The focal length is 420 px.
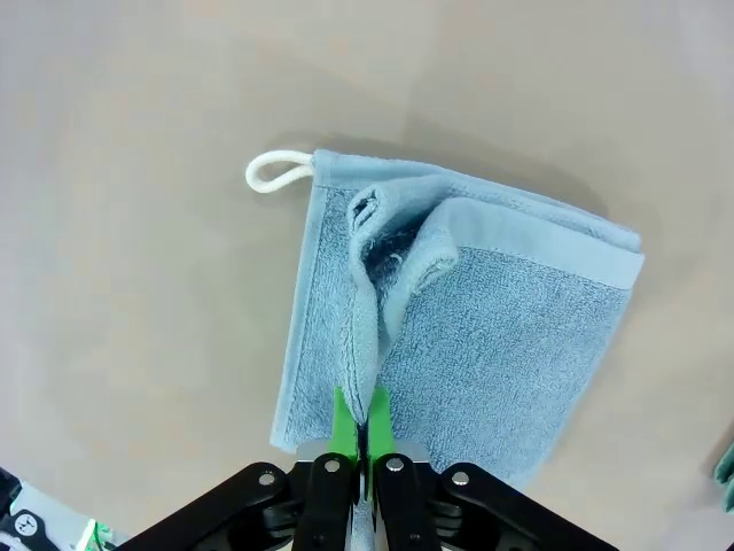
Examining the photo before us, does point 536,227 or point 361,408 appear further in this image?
point 536,227

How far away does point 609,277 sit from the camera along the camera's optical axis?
0.522 ft

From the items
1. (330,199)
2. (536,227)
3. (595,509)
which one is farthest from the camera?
(595,509)

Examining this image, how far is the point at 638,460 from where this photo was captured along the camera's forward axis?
26.2 cm

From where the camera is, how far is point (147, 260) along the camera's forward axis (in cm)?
21.0

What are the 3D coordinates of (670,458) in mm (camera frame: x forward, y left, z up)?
(264, -256, -147)

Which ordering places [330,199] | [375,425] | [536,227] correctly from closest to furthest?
[375,425], [536,227], [330,199]

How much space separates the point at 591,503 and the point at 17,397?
500 millimetres

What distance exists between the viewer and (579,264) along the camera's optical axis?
15.7cm

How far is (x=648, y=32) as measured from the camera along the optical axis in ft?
0.511

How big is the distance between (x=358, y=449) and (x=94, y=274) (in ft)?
0.657

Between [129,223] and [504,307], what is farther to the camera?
[129,223]

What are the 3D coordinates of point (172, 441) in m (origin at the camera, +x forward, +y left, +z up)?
(0.260, 0.140, -0.112)

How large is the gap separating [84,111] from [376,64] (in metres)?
0.162

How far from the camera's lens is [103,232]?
20.5cm

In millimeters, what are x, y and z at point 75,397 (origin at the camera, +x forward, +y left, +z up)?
(252, 223, -86)

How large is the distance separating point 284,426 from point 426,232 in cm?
12.3

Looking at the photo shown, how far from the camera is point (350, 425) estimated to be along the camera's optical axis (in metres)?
0.121

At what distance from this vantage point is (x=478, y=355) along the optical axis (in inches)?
6.97

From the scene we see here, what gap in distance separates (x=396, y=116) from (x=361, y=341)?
0.348 ft

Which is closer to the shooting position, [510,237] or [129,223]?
[510,237]

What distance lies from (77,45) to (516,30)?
235 mm

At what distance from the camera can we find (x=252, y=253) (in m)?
0.208
